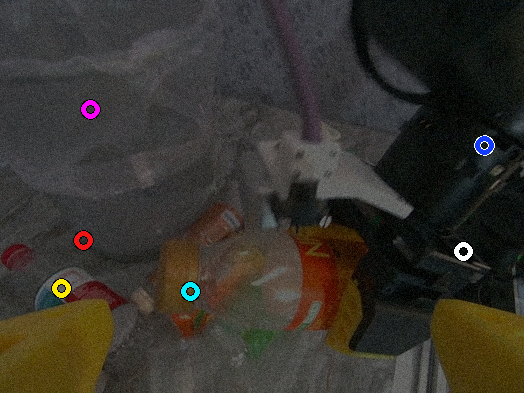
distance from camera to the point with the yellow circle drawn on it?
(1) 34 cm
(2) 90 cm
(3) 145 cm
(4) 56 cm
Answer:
1
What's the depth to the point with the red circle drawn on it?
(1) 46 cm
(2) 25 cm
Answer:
1
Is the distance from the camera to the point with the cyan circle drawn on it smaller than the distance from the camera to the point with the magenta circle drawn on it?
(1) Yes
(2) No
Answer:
1
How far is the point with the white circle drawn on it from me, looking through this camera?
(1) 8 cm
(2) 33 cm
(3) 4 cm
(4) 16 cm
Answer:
4
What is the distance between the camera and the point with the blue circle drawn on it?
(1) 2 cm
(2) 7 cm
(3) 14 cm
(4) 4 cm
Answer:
3
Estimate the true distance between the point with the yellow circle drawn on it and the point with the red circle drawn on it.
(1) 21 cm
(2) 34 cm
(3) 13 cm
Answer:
3
